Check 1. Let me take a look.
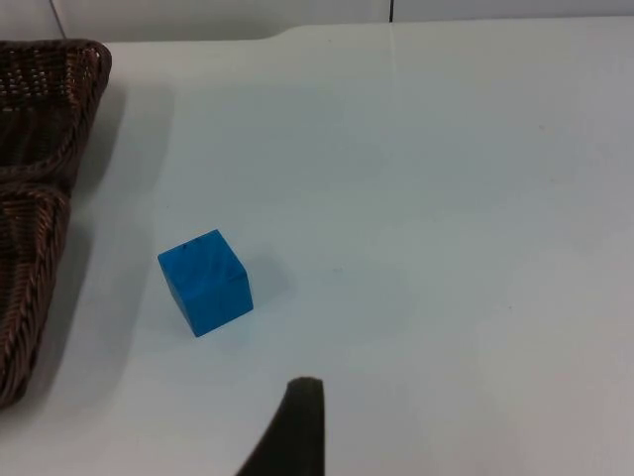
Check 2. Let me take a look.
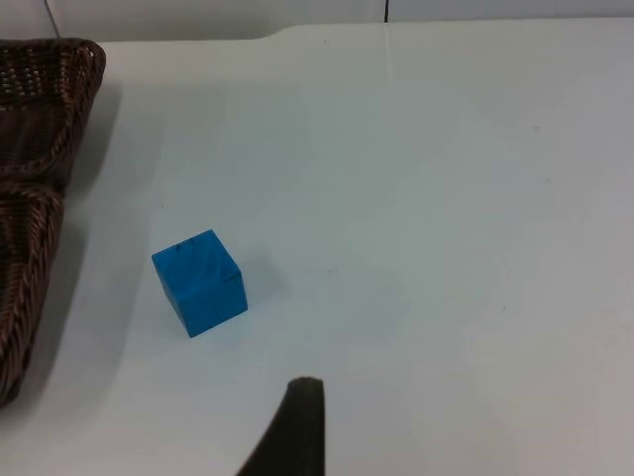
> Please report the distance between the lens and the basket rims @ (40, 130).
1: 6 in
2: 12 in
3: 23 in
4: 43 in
3: 23 in
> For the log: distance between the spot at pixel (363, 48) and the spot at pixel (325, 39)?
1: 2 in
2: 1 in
1: 2 in
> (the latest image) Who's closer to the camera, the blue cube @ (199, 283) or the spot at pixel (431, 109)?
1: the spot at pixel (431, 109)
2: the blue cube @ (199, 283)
2: the blue cube @ (199, 283)
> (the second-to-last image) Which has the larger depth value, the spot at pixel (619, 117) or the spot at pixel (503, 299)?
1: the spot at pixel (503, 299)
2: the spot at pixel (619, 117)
2: the spot at pixel (619, 117)
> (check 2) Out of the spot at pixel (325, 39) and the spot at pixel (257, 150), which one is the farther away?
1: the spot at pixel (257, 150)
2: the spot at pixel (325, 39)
2: the spot at pixel (325, 39)
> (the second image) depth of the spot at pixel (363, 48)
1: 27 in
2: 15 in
1: 27 in
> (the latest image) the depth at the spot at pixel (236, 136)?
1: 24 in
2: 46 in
1: 24 in
